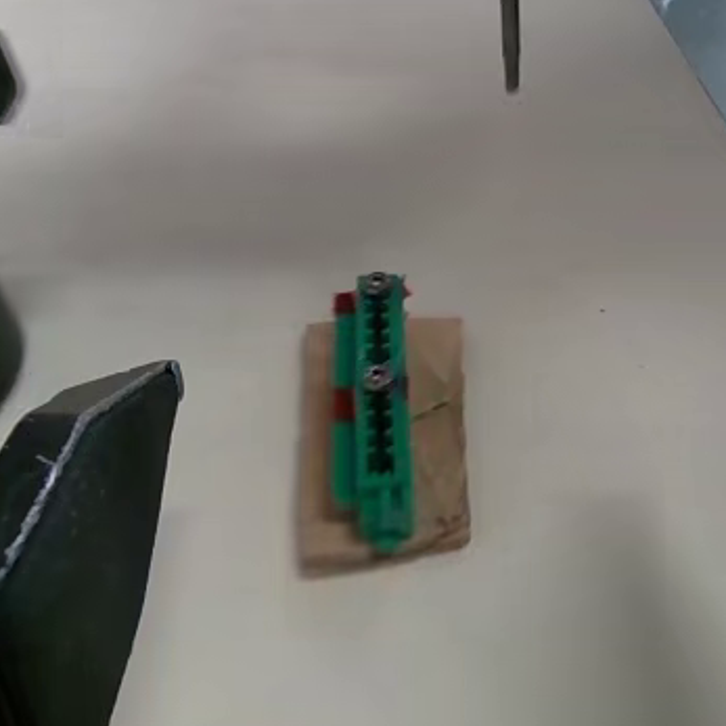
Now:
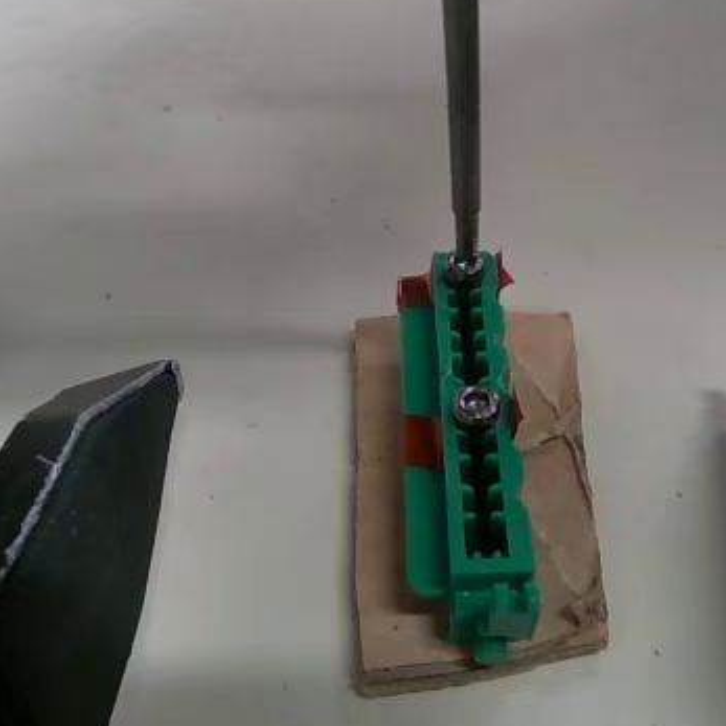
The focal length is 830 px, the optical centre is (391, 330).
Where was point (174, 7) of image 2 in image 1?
[170, 77]
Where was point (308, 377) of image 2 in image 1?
[269, 365]
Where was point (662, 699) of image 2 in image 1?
[506, 578]
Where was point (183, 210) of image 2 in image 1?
[176, 242]
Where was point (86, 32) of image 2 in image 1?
[99, 99]
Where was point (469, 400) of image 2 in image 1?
[374, 375]
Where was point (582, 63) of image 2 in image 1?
[493, 122]
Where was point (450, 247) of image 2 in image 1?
[370, 271]
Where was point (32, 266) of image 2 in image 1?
[61, 287]
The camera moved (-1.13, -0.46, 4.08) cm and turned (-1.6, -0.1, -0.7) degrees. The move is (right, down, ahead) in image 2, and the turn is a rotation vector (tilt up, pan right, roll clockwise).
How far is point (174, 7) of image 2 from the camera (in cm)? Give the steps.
Match in image 1: (170, 77)
Lens distortion: small
Without the rotation = (170, 77) rotated by (1.6, 0.1, 0.7) degrees = (173, 49)
Parallax in y = 49 - 7 = 42 px
Pixels from centre = 49 - 330 = -281 px
Depth = (focal length · move down - pixels from centre · move ahead) / parallax = (830 · (-0.46) - (-281) · 4.08) / 42 = (-381.8 - (-1146.48)) / 42 = 764.68 / 42 = 18.2 cm
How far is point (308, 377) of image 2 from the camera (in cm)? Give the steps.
Match in image 1: (269, 365)
Lens distortion: small
Without the rotation = (269, 365) rotated by (1.6, 0.1, 0.7) degrees = (270, 340)
Parallax in x = 270 - 308 = -38 px
Pixels from centre = 270 - 391 = -121 px
Depth = (focal length · move right - pixels from centre · move ahead) / parallax = (830 · (-1.13) - (-121) · 4.08) / (-38) = (-937.9 - (-493.68)) / (-38) = -444.22 / (-38) = 11.7 cm
